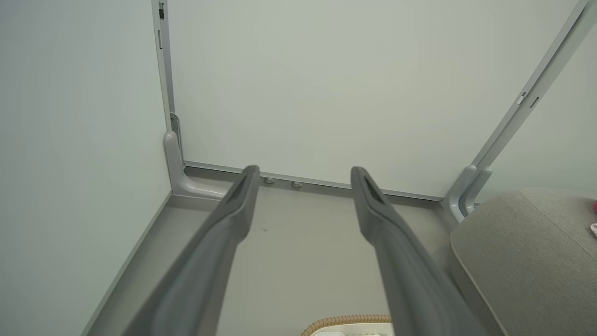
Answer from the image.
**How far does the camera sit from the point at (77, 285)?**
about 30.9 centimeters

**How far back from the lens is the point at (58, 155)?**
about 25.3 centimeters

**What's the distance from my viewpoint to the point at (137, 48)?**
about 36.6 centimeters

